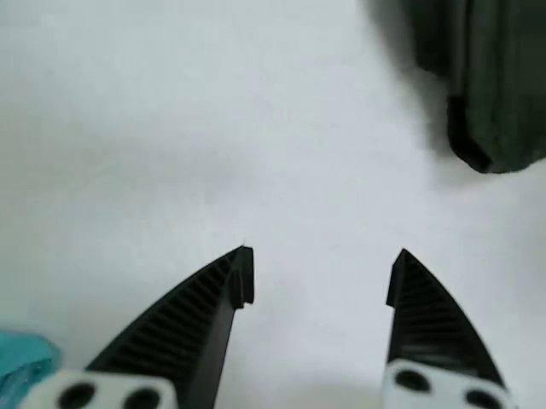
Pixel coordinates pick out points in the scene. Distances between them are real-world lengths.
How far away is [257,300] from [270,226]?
0.151ft

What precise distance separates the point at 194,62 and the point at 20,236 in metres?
0.140

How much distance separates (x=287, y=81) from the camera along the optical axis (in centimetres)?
18.5

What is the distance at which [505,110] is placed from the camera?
0.168 meters

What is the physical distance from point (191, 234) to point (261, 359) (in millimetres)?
88

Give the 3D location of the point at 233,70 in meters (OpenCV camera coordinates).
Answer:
(-0.019, -0.065, 0.185)

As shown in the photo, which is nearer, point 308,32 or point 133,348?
point 133,348

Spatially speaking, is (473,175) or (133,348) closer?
(133,348)

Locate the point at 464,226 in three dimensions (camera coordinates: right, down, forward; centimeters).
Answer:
(9.9, 1.1, 20.0)

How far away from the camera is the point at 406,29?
6.89 inches

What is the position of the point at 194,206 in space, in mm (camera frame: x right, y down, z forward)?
(-42, 1, 207)

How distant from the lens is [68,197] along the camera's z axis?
0.209 meters

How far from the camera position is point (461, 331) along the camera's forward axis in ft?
0.292

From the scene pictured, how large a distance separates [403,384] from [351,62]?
5.77 inches

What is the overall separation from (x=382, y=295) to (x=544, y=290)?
86 millimetres

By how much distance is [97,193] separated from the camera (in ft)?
0.682

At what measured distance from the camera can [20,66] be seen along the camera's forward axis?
190mm

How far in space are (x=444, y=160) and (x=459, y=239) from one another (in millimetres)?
43

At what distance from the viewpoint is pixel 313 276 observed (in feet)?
0.702

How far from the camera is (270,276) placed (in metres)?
0.216
